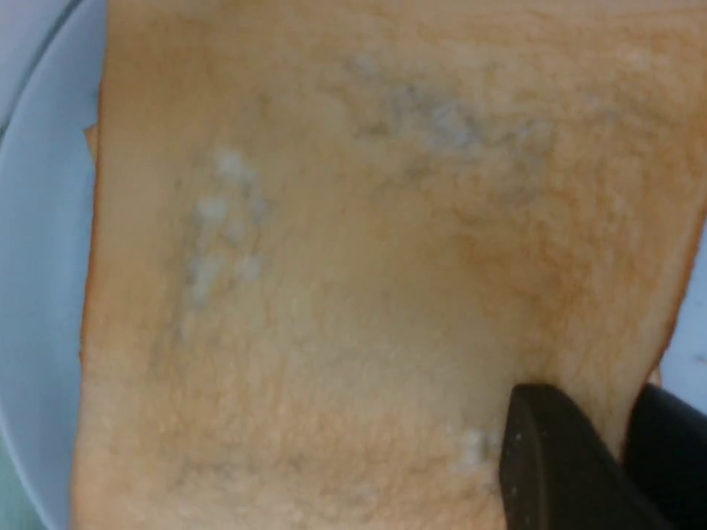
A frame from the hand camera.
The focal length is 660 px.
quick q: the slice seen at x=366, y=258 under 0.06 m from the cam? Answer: No.
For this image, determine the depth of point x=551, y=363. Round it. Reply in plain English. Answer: The picture puts point x=551, y=363 at a depth of 0.10 m.
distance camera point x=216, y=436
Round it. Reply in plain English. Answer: The picture puts point x=216, y=436 at a depth of 0.11 m.
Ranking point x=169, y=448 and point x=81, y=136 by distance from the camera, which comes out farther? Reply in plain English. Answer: Between point x=169, y=448 and point x=81, y=136, the greater distance from the camera belongs to point x=81, y=136.
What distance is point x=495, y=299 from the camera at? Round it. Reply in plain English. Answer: In this image, the depth of point x=495, y=299 is roughly 0.10 m.
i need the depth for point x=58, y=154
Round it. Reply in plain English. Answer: Seen from the camera, point x=58, y=154 lies at a depth of 0.15 m.
